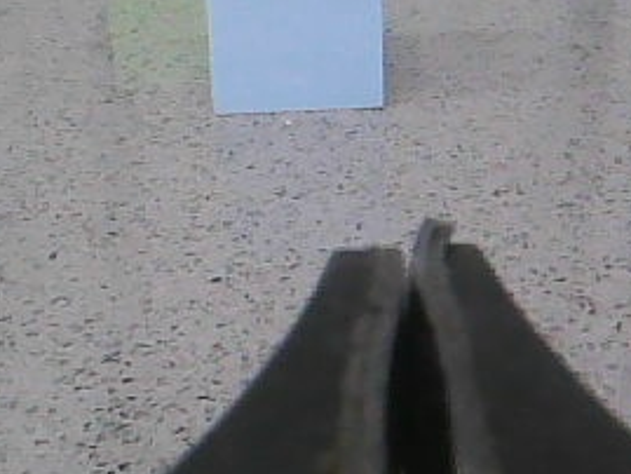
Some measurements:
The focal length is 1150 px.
Which sits closer to the camera, the spot at (292, 149) or the spot at (615, 217), in this frame?
Answer:
the spot at (615, 217)
Which sits closer to the camera, the spot at (247, 102) or the spot at (249, 339), in this frame?
Answer:
the spot at (249, 339)
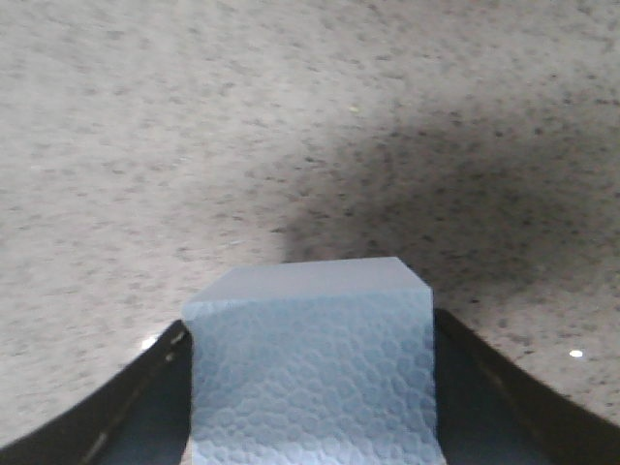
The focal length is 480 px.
Which sits closer to the camera, the spot at (163, 287) or the spot at (192, 410), in this frame?
Answer:
the spot at (192, 410)
Which sits closer to the camera, the spot at (158, 360) or the spot at (590, 386), in this frame?
Answer:
the spot at (158, 360)
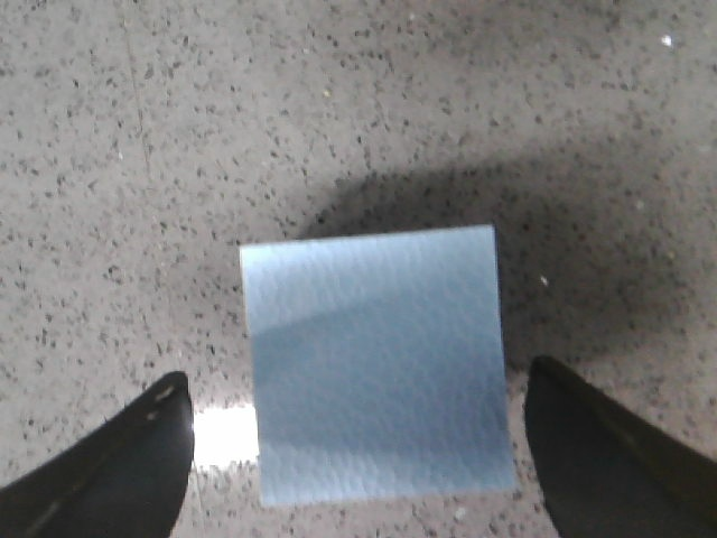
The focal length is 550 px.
Which sits closer to the camera, the spot at (129, 396) or the spot at (372, 349), in this frame?
Answer:
the spot at (372, 349)
